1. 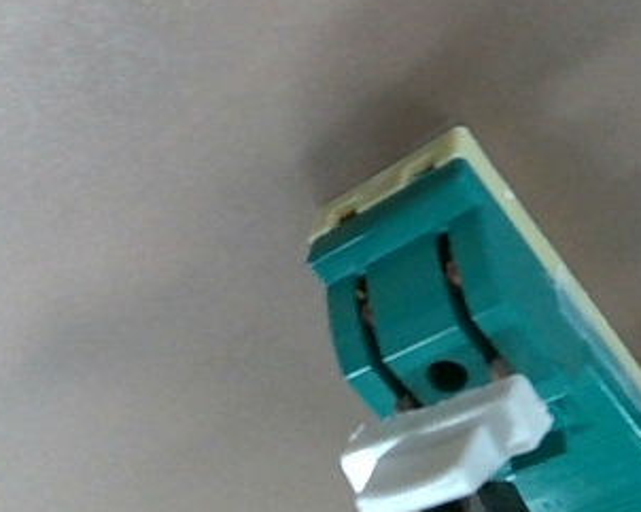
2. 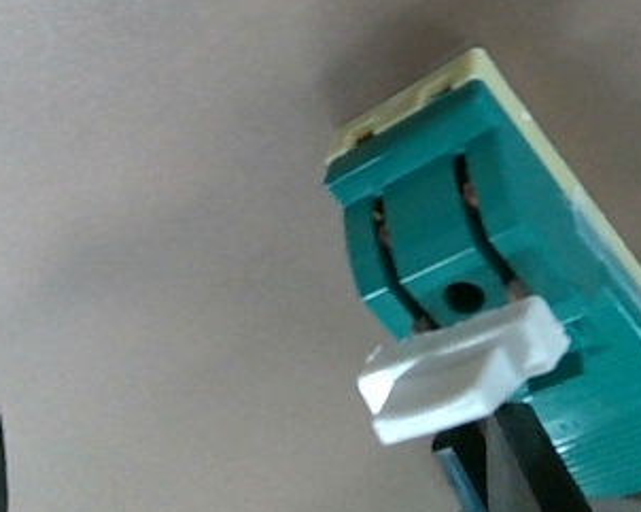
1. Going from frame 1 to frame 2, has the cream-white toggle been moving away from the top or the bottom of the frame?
The bottom.
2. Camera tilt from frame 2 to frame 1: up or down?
Up.
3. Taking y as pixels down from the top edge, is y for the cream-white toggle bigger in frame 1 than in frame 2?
Yes.
